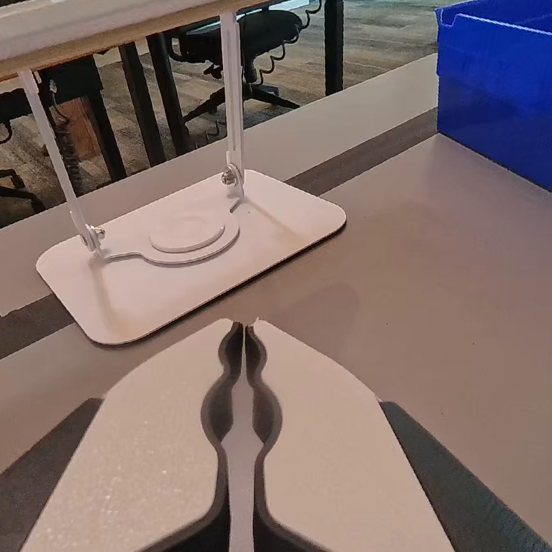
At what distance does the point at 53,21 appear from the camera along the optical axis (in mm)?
248

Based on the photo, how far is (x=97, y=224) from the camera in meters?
0.435

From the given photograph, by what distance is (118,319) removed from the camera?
30.8cm

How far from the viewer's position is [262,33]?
90.60 inches

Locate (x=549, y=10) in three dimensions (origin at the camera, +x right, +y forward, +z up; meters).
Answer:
(0.251, 0.503, 0.235)

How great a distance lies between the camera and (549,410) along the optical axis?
0.739ft

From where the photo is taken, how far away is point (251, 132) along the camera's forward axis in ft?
1.916

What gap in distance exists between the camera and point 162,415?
85 mm

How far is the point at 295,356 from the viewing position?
0.352 feet

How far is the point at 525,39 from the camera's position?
38.0 cm
